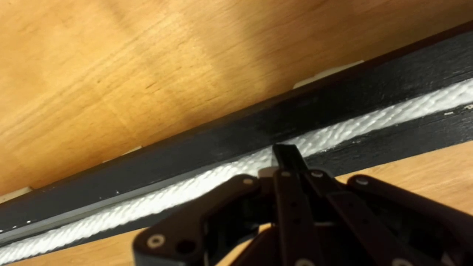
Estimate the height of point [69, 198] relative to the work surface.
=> 6 centimetres
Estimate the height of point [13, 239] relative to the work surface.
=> 6 centimetres
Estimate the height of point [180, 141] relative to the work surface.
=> 6 centimetres
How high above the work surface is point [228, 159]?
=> 6 centimetres
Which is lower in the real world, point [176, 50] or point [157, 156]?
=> point [176, 50]
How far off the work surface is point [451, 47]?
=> 6 centimetres
